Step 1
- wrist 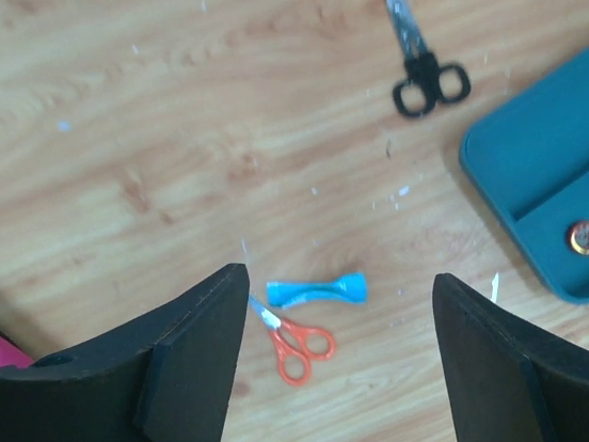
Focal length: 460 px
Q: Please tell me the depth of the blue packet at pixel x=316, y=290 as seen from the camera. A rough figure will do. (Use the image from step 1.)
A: 35 cm
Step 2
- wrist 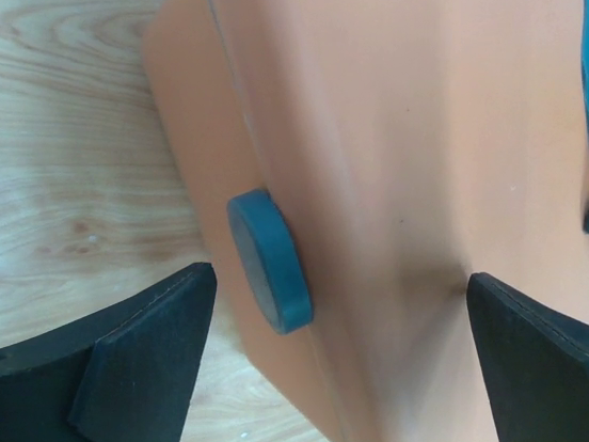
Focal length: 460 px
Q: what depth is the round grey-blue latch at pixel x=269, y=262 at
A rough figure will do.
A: 13 cm
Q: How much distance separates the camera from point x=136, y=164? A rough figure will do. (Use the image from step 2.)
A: 25 cm
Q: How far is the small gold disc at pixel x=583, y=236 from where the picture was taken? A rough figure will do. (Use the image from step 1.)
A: 34 cm
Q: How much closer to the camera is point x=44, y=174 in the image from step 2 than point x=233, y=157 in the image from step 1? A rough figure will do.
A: 14 cm
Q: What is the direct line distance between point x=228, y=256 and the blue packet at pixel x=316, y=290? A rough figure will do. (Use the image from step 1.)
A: 7 cm
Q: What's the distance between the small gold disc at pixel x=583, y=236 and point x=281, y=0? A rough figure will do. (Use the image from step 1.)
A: 30 cm
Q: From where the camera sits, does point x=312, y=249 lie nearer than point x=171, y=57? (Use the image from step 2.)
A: yes
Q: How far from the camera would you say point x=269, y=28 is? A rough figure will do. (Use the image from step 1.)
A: 37 cm
